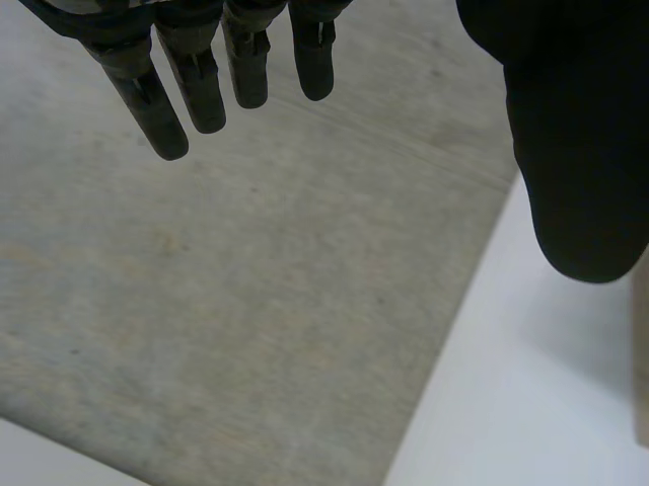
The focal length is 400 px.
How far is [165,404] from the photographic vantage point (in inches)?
21.85

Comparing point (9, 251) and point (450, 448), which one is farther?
point (9, 251)

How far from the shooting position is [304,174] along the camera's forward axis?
0.538m

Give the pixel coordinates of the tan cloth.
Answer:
(641, 354)

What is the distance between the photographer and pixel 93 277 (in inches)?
21.84

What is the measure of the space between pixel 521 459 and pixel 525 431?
2.1 centimetres

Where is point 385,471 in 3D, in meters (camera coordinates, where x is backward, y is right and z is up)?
(-0.543, 0.083, -0.309)

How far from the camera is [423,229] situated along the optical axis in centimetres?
53.3

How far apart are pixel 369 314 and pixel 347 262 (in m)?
0.076

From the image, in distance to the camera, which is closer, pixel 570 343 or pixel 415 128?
pixel 570 343

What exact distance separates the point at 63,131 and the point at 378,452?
625mm

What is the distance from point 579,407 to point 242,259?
407 mm

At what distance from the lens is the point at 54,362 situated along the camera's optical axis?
22.07 inches

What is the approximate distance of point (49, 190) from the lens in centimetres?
55.4

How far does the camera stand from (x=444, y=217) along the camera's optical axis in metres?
0.532

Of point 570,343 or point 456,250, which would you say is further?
point 456,250

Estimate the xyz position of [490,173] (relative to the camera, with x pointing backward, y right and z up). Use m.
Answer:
(-0.527, 0.219, 0.097)

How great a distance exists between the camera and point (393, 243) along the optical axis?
535mm
